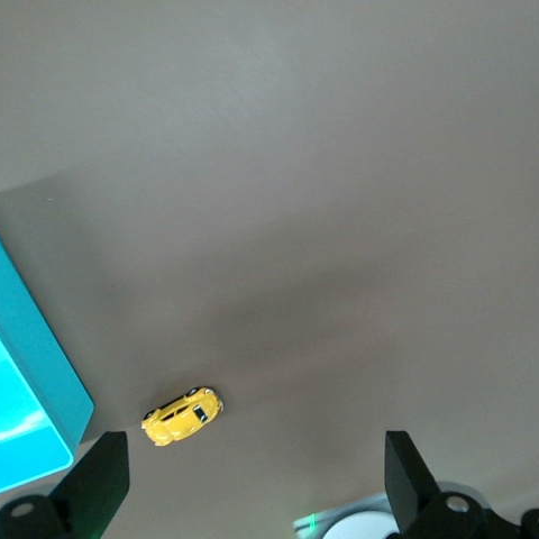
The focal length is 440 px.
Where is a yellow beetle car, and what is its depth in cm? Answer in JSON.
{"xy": [173, 421], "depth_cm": 55.4}
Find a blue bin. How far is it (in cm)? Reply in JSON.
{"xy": [6, 401], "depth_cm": 56.9}
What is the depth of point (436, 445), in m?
0.644
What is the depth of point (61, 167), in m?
0.495
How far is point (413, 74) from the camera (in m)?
0.494
